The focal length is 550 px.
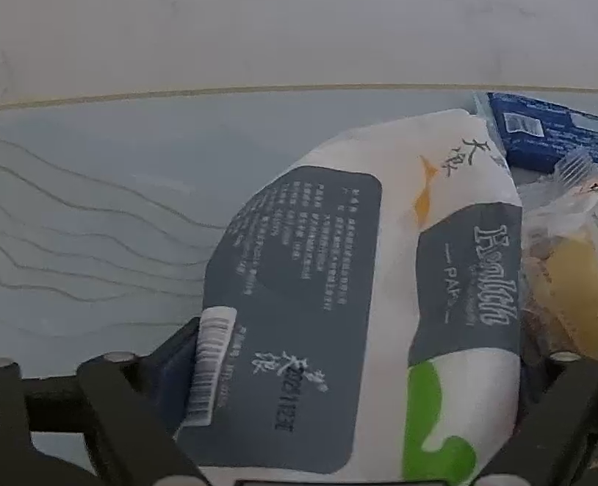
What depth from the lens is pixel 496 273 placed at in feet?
0.391

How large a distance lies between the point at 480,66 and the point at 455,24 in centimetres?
4.3

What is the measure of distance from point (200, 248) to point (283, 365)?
0.275 feet

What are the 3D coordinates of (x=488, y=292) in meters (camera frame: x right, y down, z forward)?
(0.042, 0.012, 0.117)

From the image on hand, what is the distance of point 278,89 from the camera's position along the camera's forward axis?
252mm

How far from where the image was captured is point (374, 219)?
0.459ft

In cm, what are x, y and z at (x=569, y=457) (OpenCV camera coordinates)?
(3.7, 3.1, 6.7)

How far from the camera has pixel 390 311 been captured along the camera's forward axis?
4.94 inches

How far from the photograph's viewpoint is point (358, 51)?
0.914ft

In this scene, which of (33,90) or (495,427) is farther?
(33,90)

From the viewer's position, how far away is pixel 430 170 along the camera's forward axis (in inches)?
5.63

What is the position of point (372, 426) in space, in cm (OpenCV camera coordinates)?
(1.5, 3.9, 11.2)

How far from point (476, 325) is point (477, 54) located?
0.755ft

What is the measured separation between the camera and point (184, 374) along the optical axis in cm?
12.5

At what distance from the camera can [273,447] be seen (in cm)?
11.4

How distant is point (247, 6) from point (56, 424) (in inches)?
10.37

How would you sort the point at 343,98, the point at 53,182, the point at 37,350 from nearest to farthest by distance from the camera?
the point at 37,350, the point at 53,182, the point at 343,98

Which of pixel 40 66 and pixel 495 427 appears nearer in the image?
pixel 495 427

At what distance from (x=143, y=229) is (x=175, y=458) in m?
0.138

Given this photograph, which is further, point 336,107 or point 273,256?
point 336,107

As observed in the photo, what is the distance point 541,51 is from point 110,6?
266 mm

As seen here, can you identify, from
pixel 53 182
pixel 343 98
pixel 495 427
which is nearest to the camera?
pixel 495 427

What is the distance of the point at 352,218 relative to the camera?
0.464 ft
